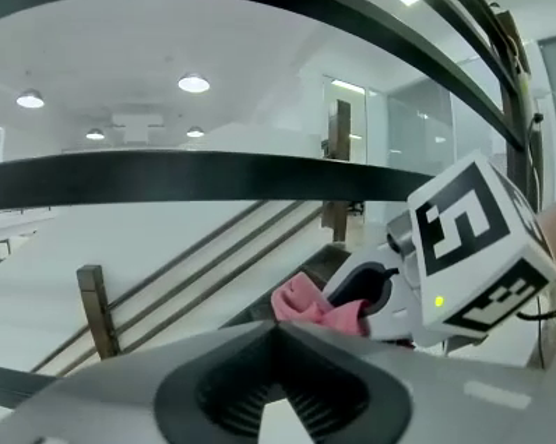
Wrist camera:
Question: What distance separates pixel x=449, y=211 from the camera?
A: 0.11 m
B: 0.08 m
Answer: A

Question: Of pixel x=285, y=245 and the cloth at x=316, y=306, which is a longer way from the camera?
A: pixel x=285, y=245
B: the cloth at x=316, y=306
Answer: A

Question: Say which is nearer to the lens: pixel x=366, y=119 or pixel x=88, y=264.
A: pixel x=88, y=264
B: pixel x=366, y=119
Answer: A

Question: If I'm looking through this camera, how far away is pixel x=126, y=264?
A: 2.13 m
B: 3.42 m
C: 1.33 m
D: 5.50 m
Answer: C

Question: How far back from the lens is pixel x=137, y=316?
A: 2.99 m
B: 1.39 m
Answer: B

